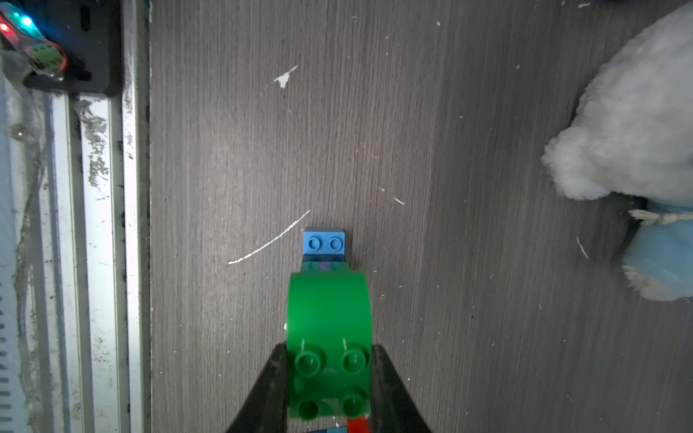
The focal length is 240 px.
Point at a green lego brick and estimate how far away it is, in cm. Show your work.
Location: (328, 307)
Edges: (286, 344), (371, 341)
Apparent size = √((371 - 286)² + (344 - 341)²) = 85 px
Physical size ≈ 3.1 cm
Distance = focal length × physical size / apparent size = 240 × 3.1 / 85 = 8.8 cm
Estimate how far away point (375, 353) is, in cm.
8.6
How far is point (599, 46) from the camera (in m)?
0.198
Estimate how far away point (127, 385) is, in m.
0.210
